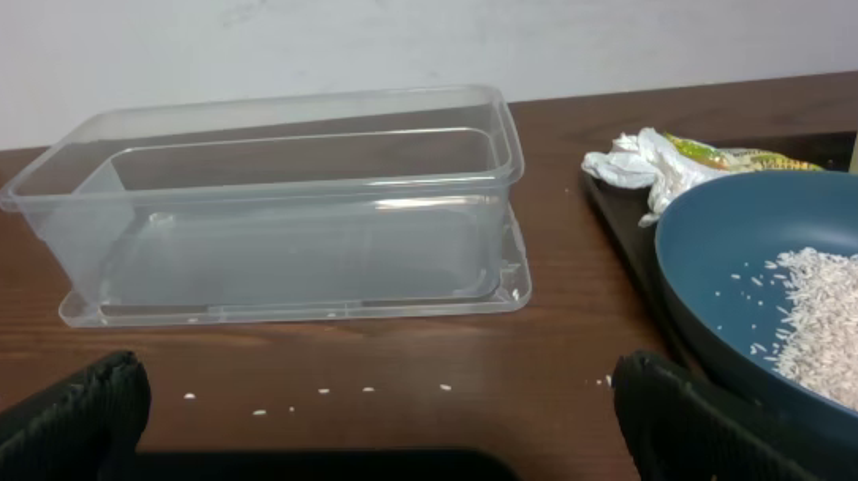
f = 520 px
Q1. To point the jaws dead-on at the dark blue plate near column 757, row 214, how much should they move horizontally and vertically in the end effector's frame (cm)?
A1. right by 24.9 cm; down by 8.5 cm

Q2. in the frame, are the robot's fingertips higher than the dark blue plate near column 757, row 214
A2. no

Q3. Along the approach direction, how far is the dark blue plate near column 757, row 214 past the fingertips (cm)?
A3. 22.6 cm

